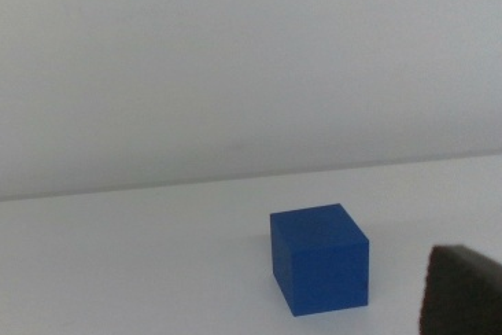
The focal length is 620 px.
To pick up the blue cube, how wide is it across in centimeters?
6.6

What's the distance to the blue cube from the camera position in centimeters?
39.5

